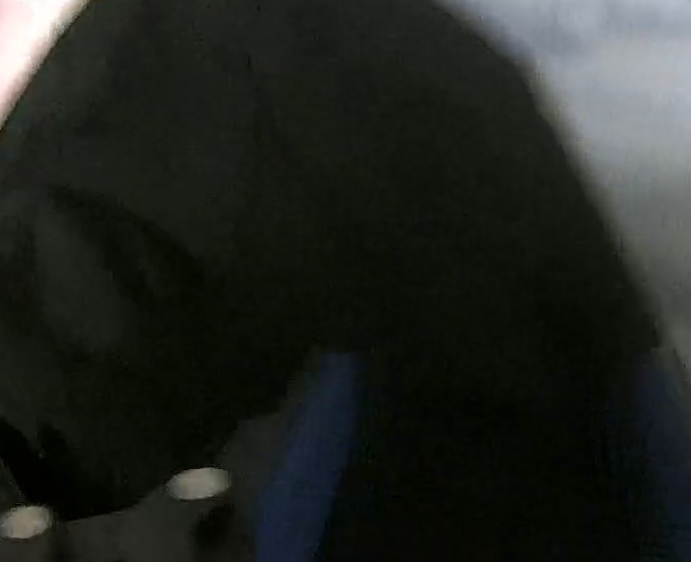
Prompt: Give me the range from the camera to pixel (272, 507). Reply in plain English.
Response: Somewhere near 8.3 centimetres.

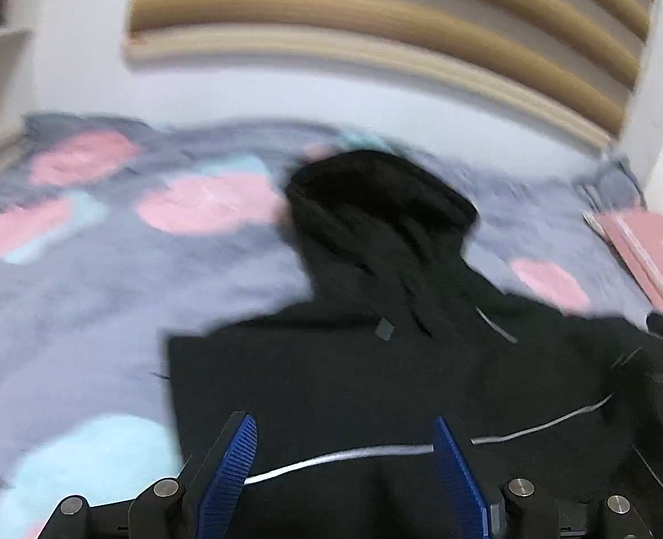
Prompt: Give me the range from the camera to pixel (300, 85). Reply in plain English.
Response: Somewhere near 77.3 centimetres.

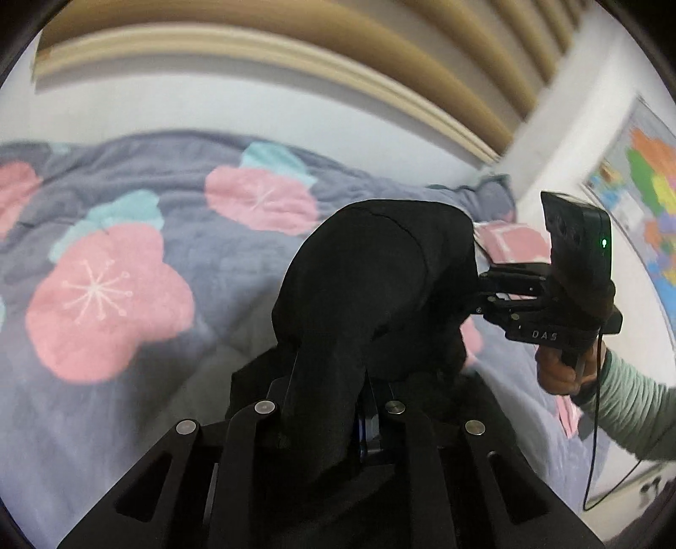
Prompt: Give me the range from the camera to pixel (235, 226). Reply in plain English.
Response: Somewhere near 38.2 centimetres.

